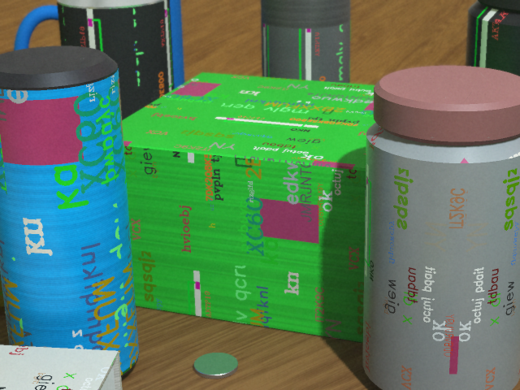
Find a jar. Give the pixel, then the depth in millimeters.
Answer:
(443, 231), 369 millimeters

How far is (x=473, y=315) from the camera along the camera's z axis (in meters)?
0.381

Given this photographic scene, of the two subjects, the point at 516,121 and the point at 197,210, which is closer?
the point at 516,121

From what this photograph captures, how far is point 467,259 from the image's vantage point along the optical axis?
372 mm

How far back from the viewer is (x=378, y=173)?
0.380 meters

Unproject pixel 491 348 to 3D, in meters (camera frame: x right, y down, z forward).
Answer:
(0.087, 0.058, 0.389)

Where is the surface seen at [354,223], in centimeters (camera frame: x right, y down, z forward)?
(4.0, 1.2, 43.4)

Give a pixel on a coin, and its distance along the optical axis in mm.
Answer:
[215,366], 435 mm

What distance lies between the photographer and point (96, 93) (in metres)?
0.379

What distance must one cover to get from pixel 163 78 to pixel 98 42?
46 mm

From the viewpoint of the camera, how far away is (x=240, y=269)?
46.2cm

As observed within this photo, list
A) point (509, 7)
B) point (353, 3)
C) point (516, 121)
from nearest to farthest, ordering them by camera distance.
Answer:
1. point (516, 121)
2. point (509, 7)
3. point (353, 3)

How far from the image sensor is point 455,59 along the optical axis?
3515mm

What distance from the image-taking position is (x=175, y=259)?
0.473m

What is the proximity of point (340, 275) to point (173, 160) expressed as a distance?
0.089m

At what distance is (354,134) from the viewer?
0.467 metres

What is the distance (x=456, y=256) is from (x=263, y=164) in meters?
0.103

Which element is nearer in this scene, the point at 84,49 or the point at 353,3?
the point at 84,49

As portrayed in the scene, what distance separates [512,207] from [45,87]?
0.567 ft
